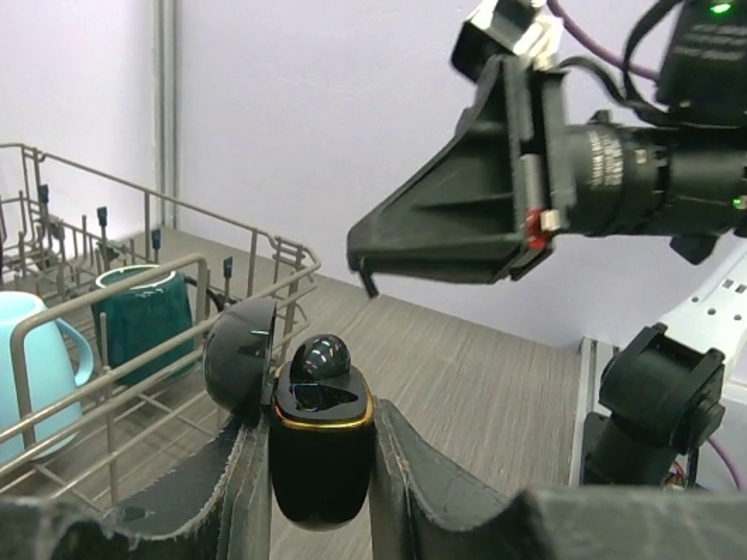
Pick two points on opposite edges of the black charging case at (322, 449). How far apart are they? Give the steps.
True span: about 4.6 cm
Edges: (322, 335), (322, 529)
Span in the image = 529 - 335 = 194 px
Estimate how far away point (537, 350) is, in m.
0.747
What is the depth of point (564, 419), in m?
0.609
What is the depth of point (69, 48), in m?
0.723
